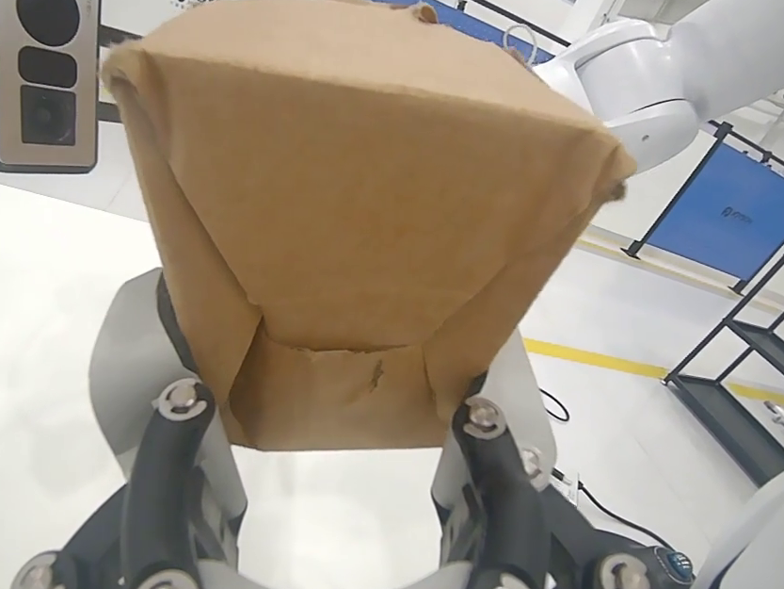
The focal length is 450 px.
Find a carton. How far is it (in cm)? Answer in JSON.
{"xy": [346, 207], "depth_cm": 7.9}
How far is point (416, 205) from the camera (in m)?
0.078
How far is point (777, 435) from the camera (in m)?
2.002
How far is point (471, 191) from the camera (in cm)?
7.6
